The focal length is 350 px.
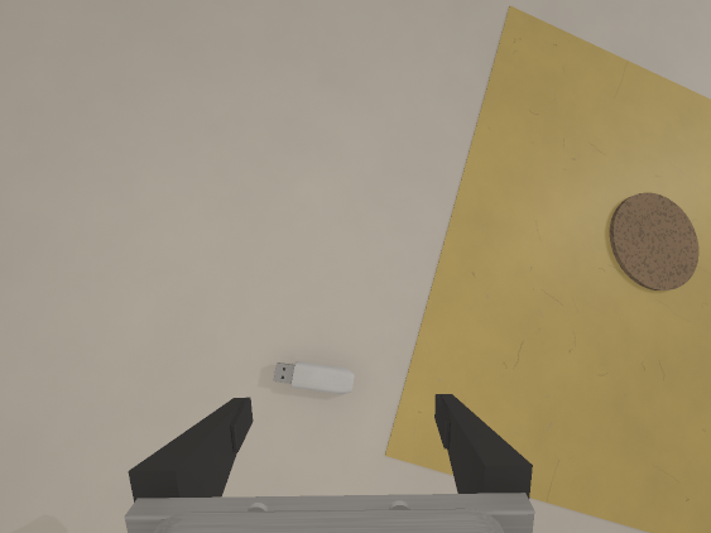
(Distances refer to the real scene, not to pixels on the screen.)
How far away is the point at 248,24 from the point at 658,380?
0.440m

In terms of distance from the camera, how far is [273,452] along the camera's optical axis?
0.230m

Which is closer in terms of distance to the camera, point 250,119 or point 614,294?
point 250,119

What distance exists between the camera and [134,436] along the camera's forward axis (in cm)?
22.0

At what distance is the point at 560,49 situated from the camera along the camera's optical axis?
0.324 m

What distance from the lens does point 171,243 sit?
0.243 m

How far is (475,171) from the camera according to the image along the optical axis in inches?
11.35

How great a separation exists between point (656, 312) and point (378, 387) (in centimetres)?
24.9

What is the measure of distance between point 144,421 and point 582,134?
0.411 m

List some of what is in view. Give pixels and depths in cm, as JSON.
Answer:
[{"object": "coaster", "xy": [654, 241], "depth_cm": 30.0}, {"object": "plug", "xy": [315, 377], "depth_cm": 23.3}]

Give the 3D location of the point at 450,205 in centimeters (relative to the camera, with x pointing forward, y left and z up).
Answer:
(28.0, -7.7, 5.0)

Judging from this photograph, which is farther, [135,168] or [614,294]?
[614,294]

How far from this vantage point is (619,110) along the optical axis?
0.323 meters

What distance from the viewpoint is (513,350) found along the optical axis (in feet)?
0.877

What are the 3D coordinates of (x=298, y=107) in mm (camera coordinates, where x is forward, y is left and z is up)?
(274, 44, 124)

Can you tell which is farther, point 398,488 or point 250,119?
point 250,119

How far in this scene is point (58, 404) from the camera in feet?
0.712

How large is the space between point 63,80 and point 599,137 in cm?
43.2
